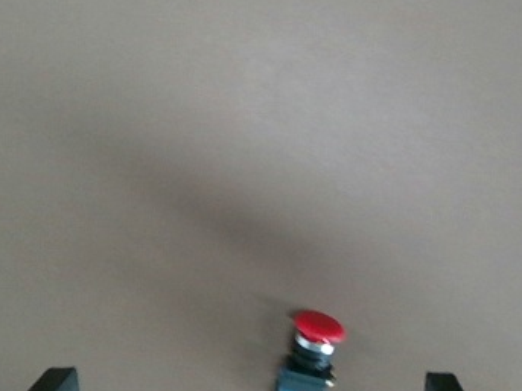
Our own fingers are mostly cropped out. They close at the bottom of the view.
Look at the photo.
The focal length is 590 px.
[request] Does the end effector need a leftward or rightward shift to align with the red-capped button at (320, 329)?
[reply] Right.
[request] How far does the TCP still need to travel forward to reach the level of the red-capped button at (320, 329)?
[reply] 25.7 cm.
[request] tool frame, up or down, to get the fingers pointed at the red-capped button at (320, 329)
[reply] Down.
